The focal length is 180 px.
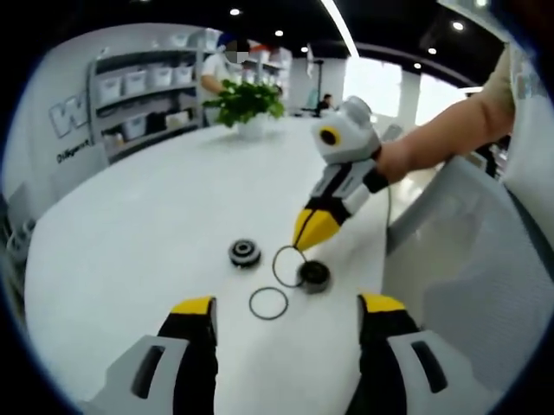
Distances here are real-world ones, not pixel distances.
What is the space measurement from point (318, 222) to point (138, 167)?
2.503ft

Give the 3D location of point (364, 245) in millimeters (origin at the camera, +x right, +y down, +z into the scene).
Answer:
(132, 54, 273)

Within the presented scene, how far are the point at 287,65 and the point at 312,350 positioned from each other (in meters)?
4.987

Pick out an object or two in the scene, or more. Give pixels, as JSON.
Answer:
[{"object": "loose ring", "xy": [267, 303]}, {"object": "held ring", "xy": [289, 263]}]

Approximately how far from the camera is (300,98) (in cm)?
435.3

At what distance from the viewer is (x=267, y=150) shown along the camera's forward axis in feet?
2.185

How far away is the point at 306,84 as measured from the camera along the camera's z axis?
13.391 feet

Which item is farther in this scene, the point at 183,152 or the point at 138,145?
the point at 138,145

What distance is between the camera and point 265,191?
1.323 ft

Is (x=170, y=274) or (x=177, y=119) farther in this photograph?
(x=177, y=119)

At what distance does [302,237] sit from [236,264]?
99 mm

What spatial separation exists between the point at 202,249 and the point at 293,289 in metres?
0.148

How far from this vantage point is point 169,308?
0.171 meters

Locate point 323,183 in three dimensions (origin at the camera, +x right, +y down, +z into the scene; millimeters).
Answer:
(52, -37, 231)

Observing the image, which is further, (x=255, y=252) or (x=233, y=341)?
(x=255, y=252)

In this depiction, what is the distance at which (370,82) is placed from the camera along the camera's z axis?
141.80 inches

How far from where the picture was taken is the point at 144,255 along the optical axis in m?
0.231

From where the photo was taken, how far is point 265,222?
31.5 centimetres
